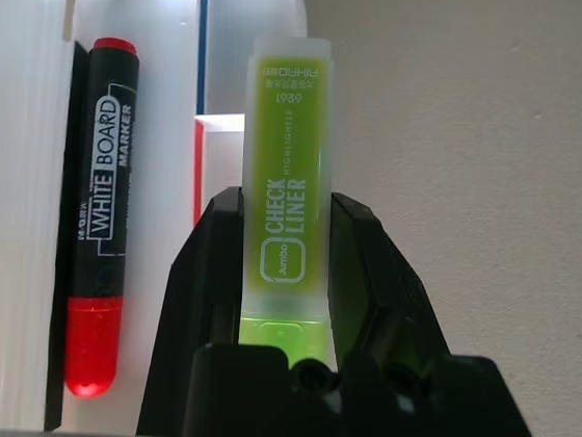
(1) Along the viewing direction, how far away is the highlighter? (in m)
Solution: 0.106
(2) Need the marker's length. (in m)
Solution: 0.126
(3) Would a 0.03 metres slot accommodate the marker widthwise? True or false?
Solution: true
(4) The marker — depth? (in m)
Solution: 0.140
